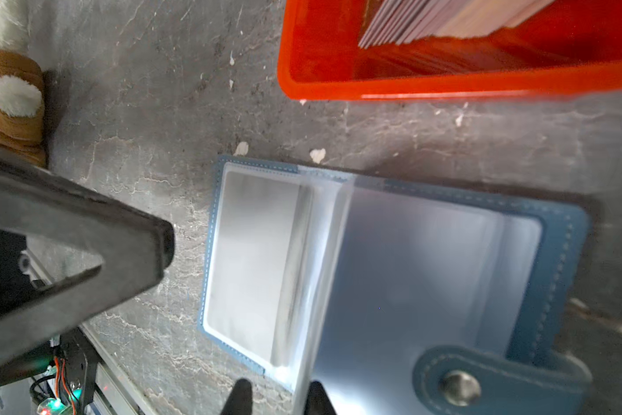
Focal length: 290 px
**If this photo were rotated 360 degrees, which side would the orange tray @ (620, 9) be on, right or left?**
right

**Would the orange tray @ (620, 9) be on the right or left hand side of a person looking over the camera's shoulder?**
right

